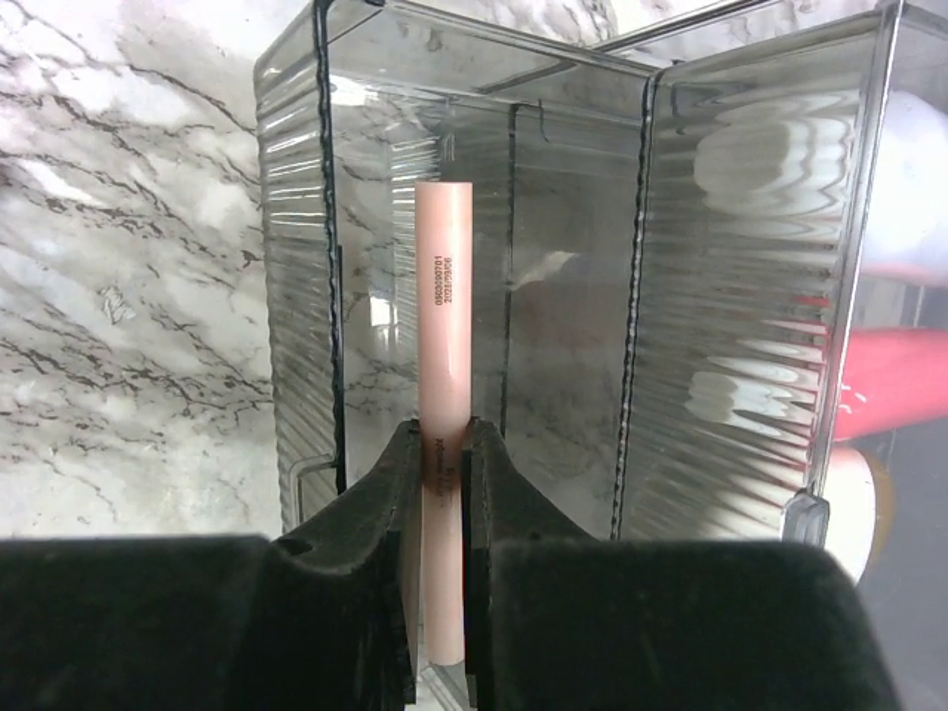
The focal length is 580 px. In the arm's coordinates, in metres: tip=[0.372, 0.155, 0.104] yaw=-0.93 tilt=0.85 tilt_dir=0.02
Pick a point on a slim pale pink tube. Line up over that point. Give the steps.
Slim pale pink tube: pixel (445, 341)
Spot straight below the gripper: (336, 373)
Offset right in the image ≈ -0.006 m, ignoring height (the point only appears right of the landing spot because of the viewpoint)
Offset up in the image ≈ 0.027 m
Image right, in the arm's axes = (cos(yaw), sin(yaw)) = (cos(-0.93), sin(-0.93)) = (0.598, -0.802)
Image up, in the arm's axes = (-sin(yaw), cos(yaw)) = (0.802, 0.598)
Move = offset right × image right + offset up × image up = -0.006 × (0.598, -0.802) + 0.027 × (0.802, 0.598) = (0.018, 0.021) m
Target = tip + move = (0.372, 0.155) + (0.018, 0.021) = (0.390, 0.176) m
Distance to move = √(0.018² + 0.021²) = 0.028 m
Lined up already (within 0.02 m)? 0.028 ≥ 0.02, so no
